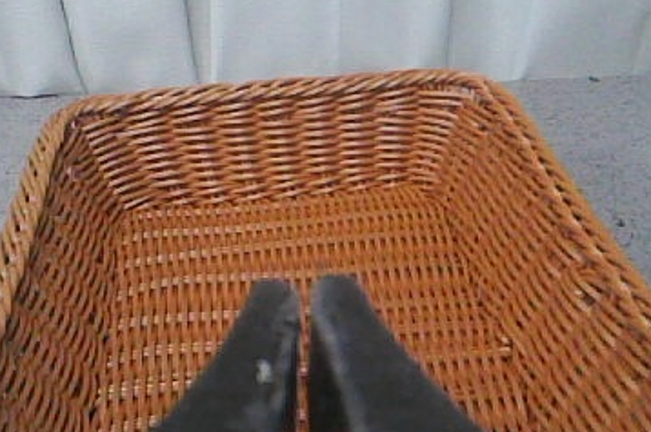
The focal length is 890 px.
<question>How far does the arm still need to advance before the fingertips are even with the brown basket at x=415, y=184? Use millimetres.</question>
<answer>That'd be 351 mm.</answer>
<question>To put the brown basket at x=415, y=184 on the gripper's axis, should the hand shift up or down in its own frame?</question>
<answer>It's down in the gripper's frame.</answer>
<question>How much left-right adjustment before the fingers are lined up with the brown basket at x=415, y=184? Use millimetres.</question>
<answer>Should be 70 mm to the right.</answer>
